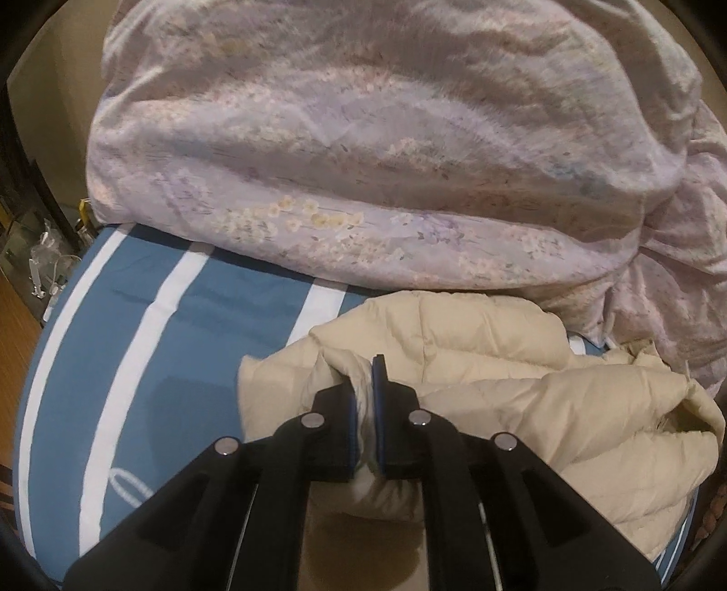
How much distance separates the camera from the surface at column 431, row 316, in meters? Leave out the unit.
0.171

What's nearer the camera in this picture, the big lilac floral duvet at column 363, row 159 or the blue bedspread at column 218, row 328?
big lilac floral duvet

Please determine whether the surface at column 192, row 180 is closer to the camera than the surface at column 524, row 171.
no

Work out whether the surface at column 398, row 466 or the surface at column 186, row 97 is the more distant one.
surface at column 186, row 97

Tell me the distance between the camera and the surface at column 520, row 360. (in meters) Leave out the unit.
0.162

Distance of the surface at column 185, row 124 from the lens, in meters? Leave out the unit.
0.148

